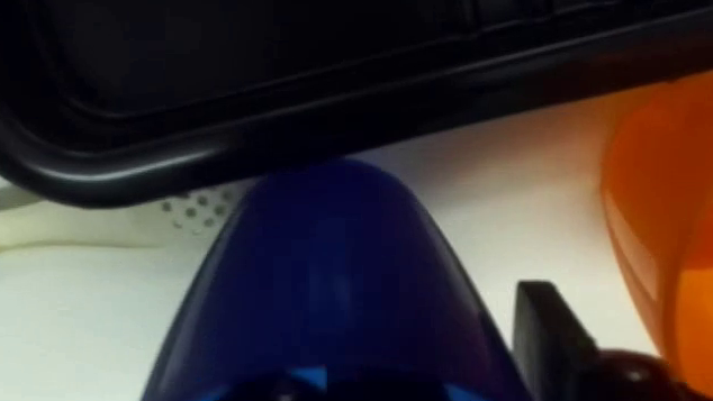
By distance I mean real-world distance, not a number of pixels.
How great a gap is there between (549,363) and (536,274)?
0.077 meters

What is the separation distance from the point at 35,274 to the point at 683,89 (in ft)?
0.548

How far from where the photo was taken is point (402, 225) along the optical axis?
177mm

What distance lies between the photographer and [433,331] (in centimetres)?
14.1

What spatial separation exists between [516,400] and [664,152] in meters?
0.070

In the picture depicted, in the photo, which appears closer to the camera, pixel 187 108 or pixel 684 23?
pixel 684 23

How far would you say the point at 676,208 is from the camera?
154 mm

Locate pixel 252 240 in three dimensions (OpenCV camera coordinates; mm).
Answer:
(-21, 8, 167)

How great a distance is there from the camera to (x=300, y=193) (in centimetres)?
18.2

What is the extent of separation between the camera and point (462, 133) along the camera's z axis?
21.0 cm

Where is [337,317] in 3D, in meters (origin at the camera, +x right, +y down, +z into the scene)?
(-0.003, 0.020, 0.139)

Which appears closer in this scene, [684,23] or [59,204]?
[684,23]

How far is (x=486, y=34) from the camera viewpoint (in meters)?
0.197

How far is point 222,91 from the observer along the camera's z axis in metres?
0.202

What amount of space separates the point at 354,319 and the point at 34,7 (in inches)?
4.56

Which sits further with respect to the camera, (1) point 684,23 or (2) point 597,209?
(2) point 597,209

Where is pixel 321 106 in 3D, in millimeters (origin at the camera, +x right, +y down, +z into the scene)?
(-8, -20, 176)

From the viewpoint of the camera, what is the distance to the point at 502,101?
175 millimetres

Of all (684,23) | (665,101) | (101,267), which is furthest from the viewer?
(101,267)

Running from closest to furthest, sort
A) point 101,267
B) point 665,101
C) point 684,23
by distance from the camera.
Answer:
1. point 684,23
2. point 665,101
3. point 101,267

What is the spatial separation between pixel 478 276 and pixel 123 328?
9.8 cm

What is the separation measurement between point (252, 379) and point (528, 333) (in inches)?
2.55

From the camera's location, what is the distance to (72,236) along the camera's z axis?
0.677 ft
